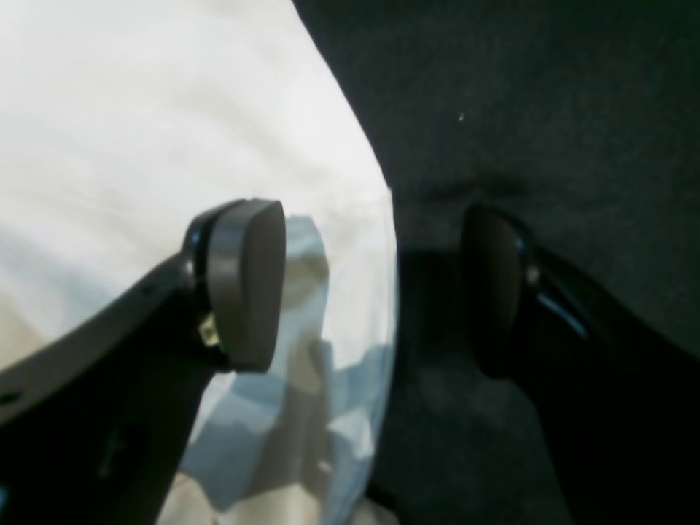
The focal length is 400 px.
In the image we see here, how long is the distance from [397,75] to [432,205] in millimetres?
47

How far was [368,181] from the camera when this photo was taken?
5.27 inches

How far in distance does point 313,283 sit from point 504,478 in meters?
0.10

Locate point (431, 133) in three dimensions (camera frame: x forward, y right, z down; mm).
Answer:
(139, 29, -45)

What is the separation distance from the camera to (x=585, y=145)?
0.435ft

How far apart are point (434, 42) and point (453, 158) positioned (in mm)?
40

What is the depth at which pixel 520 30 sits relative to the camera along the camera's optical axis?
0.433 feet

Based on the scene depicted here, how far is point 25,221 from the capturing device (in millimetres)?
156

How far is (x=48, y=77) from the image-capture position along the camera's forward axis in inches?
5.99

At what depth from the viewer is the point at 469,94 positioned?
5.35 inches

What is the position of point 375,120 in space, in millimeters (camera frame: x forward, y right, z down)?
(140, 9, -50)

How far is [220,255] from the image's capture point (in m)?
0.08

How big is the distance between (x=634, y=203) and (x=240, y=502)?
0.561 ft

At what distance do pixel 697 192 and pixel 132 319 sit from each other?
0.556 feet

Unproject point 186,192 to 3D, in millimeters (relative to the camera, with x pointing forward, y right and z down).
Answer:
(135, -54, -23)

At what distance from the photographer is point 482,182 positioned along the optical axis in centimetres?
13.8

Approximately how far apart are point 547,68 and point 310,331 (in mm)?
119

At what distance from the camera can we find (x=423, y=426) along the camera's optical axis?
0.491 ft
